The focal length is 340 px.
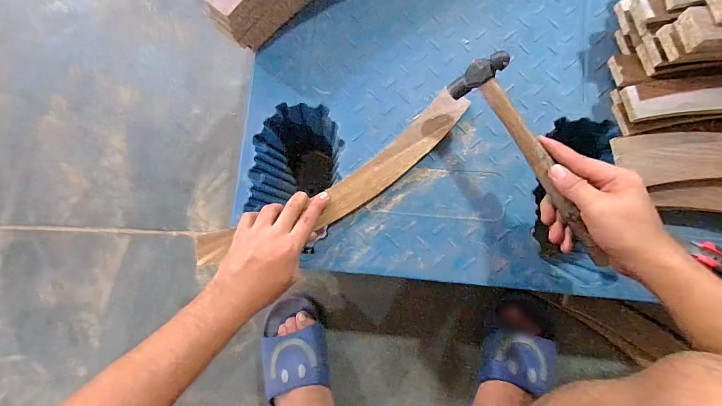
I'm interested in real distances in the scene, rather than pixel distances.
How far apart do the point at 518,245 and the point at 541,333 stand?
0.199m

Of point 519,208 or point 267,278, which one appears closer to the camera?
point 267,278

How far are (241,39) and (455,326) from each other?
0.583 m

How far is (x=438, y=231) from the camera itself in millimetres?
479

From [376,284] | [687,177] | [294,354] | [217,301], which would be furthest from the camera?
[376,284]

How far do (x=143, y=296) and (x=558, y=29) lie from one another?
843 millimetres

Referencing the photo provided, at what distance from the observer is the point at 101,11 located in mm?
728

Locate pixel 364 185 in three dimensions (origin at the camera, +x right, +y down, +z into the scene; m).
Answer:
(0.005, -0.025, 0.492)

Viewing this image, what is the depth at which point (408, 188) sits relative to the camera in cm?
49.6

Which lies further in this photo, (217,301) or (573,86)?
(573,86)

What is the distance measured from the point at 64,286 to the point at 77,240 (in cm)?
9.1

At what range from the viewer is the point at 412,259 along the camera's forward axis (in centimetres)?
47.8

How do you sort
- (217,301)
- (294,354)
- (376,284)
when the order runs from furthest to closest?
(376,284) > (294,354) > (217,301)

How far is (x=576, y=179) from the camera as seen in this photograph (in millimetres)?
372

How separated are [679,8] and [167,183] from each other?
0.830 m

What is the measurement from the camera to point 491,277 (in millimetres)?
459

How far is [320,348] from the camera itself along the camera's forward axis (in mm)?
570

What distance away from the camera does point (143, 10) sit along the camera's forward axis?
0.719m

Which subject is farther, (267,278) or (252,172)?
(252,172)

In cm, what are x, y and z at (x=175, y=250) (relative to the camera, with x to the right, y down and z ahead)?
(-35.3, 9.1, 64.9)

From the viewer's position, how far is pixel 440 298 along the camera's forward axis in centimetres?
62.1

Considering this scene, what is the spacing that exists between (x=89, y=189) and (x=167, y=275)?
229 millimetres

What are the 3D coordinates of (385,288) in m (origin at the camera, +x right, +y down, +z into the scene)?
(0.045, 0.157, 0.626)
